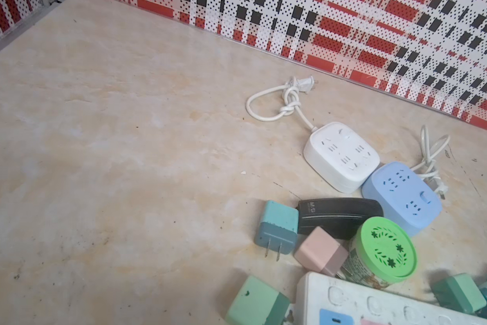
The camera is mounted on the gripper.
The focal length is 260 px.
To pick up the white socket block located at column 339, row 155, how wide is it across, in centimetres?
9.8cm
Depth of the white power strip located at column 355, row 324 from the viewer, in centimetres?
24.4cm
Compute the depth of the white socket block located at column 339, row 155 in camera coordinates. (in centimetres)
37.8cm
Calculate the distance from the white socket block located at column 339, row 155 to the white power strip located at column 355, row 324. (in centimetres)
21.3cm
